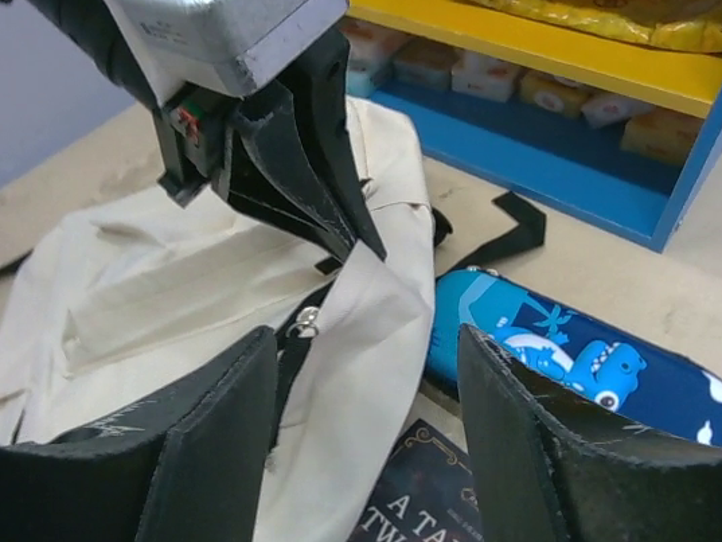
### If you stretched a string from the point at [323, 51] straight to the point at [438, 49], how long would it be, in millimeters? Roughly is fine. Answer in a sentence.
As the crow flies, the point at [323, 51] to the point at [438, 49] is 473 millimetres.

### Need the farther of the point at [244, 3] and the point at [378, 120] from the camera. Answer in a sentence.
Of the point at [244, 3] and the point at [378, 120], the one sitting further away is the point at [378, 120].

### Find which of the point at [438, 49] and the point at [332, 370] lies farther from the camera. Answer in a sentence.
Of the point at [438, 49] and the point at [332, 370], the more remote from the camera is the point at [438, 49].

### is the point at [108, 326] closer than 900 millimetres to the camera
Yes

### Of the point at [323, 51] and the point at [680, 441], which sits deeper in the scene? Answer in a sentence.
Depth comparison of the point at [323, 51] and the point at [680, 441]: the farther is the point at [323, 51].

